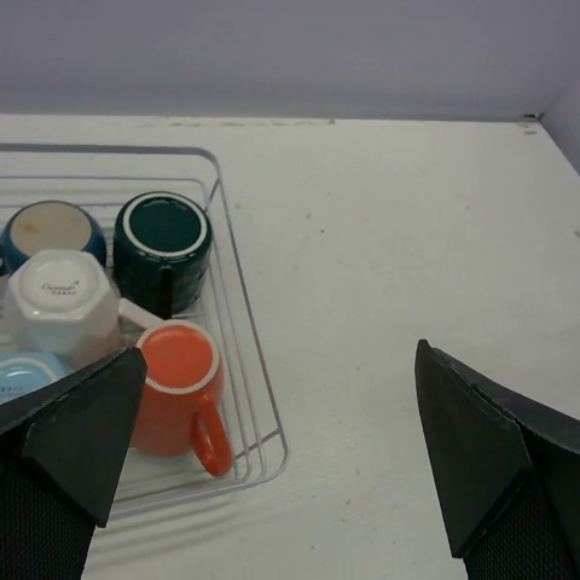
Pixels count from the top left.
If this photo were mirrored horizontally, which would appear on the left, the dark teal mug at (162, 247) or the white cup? the dark teal mug
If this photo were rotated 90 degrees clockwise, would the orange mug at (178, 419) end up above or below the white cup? below
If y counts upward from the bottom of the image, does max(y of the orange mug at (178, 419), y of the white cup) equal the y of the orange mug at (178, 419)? no
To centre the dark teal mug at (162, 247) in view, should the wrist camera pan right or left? left
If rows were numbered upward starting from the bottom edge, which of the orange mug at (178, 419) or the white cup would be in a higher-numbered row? the white cup
